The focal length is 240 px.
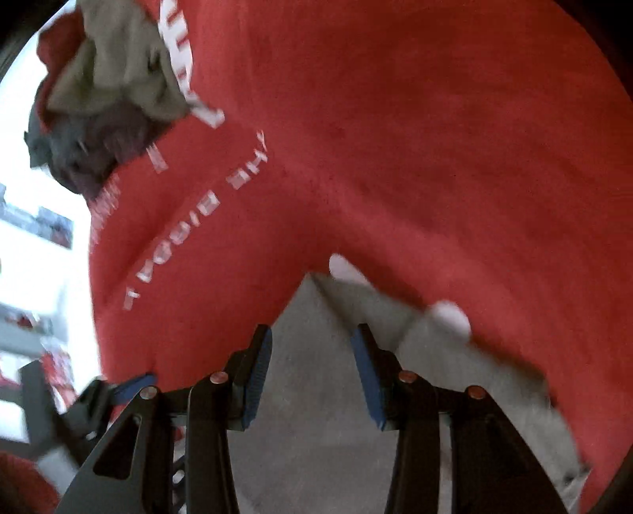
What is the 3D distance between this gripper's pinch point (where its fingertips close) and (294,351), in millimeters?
26

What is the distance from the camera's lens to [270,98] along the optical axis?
5.68 inches

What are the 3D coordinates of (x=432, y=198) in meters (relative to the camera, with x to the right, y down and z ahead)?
(0.049, -0.028, 0.087)

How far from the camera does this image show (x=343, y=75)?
0.075 metres

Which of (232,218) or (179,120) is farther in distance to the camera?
(179,120)

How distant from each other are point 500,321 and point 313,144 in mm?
149

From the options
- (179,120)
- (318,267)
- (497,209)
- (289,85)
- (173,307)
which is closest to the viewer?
(497,209)

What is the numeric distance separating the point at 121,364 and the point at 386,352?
0.291 m

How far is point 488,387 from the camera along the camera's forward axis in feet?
0.321

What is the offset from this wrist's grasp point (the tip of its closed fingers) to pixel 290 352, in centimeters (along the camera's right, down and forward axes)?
(-1.4, 1.6, 1.7)

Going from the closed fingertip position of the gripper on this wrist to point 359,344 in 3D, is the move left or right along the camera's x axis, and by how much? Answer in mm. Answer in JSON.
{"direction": "right", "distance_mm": 20}

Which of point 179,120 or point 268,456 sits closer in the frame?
point 268,456

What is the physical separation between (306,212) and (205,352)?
0.139 m

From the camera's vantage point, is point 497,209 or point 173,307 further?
point 173,307

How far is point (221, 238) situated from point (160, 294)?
0.092 m

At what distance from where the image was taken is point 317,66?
8.1 centimetres

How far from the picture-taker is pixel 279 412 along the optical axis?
133 millimetres

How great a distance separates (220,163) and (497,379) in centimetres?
34.7

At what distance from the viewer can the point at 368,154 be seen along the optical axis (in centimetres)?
10.3

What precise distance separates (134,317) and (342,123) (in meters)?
0.277

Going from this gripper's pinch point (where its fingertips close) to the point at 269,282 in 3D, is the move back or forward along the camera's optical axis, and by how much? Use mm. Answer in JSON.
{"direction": "forward", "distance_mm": 52}

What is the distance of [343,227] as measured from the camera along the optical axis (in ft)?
0.566

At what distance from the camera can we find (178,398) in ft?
0.220

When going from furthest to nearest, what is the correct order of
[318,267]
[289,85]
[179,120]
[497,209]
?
[179,120] → [318,267] → [289,85] → [497,209]

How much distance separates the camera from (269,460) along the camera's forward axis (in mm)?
121

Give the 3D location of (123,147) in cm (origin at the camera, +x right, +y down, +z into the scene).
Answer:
(-45.8, -29.8, 40.4)

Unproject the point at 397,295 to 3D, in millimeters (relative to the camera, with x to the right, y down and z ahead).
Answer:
(55, 16, 146)
